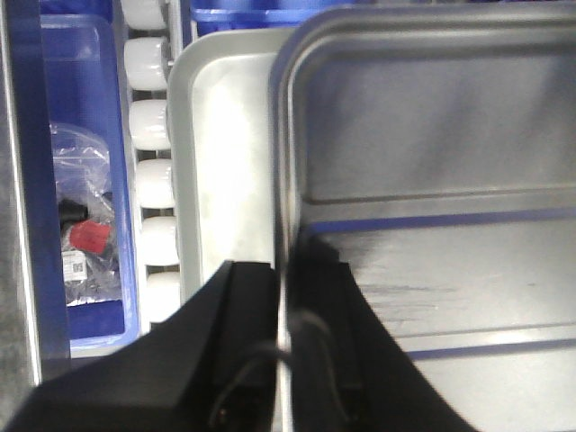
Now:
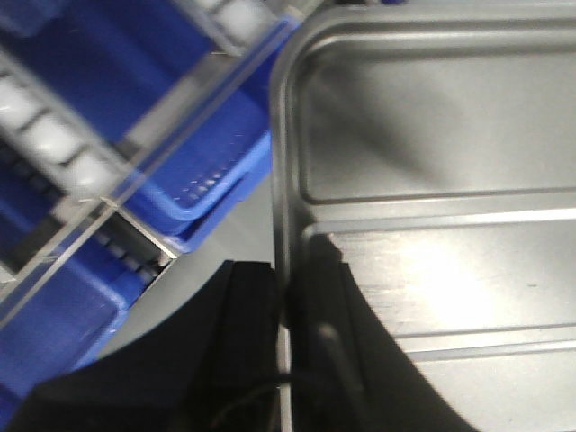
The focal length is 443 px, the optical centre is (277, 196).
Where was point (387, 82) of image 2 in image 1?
[380, 89]
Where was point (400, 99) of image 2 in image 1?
[393, 106]
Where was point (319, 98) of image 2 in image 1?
[312, 105]
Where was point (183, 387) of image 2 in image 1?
on the gripper
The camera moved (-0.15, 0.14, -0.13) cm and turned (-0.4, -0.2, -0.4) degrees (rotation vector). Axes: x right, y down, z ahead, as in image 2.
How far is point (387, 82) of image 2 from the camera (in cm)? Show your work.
In image 1: (380, 89)
Lens distortion: small
With the camera's turn undone = (380, 89) rotated by (0.4, 0.2, 0.4) degrees = (383, 86)
Parallax in x = 383 - 387 = -4 px, too small to triangulate
Estimated depth ≈ 11.9 cm
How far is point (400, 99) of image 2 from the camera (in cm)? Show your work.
In image 1: (393, 106)
Lens distortion: small
With the camera's turn undone = (393, 106) rotated by (0.4, 0.2, 0.4) degrees = (395, 104)
Parallax in x = 395 - 400 = -5 px, too small to triangulate
Estimated depth ≈ 12.2 cm
